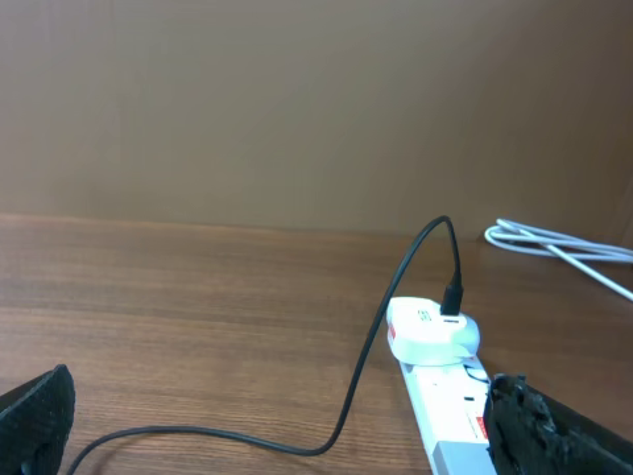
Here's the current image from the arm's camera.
The depth of the spot at (553,256) is 645 mm.
The range from the camera to the spot at (78,151) is 571 mm.
In this image, the depth of the spot at (462,358) is roughly 357 mm.
The estimated depth of the spot at (139,143) from the camera is 573 mm.
The distance from the camera to the spot at (141,348) is 373 mm.
The camera sees the spot at (623,316) at a depth of 515 mm.
Taking depth into account, the spot at (462,358) and the spot at (139,143) are 481 mm apart.
In camera coordinates, the spot at (549,256) has a depth of 645 mm.
